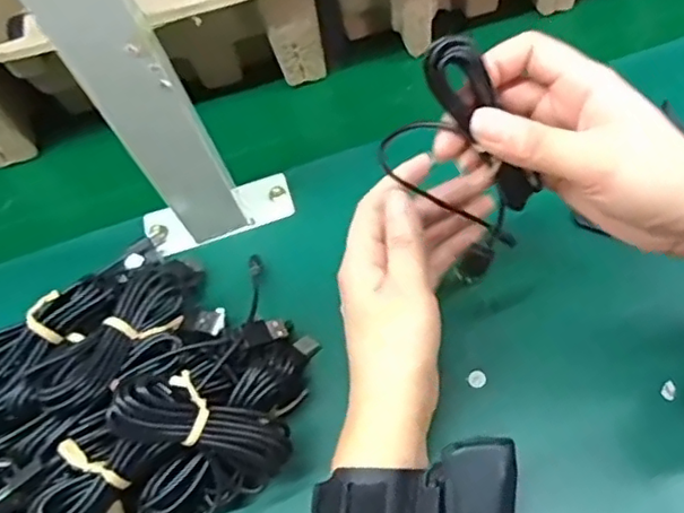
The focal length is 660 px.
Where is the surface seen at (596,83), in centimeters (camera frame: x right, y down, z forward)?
(11.1, -7.6, 26.8)

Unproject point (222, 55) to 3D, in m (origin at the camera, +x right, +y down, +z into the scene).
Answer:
(-0.091, -0.162, 0.549)

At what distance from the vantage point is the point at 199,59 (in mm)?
547

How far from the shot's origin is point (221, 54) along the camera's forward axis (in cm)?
54.8

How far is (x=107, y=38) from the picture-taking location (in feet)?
1.102

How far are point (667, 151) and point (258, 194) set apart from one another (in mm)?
299

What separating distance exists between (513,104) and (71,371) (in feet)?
0.853

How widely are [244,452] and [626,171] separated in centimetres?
23.1

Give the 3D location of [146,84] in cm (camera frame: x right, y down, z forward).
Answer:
(-9.6, -8.9, 36.0)

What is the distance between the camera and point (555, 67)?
0.911ft

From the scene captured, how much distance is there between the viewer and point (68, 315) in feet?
1.281

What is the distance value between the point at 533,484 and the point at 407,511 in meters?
0.122

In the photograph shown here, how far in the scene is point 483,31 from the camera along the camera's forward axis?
57.0cm

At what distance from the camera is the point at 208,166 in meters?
0.423

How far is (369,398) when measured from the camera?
0.320 meters

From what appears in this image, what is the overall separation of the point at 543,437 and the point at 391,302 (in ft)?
0.522

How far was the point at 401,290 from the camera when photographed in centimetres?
31.9
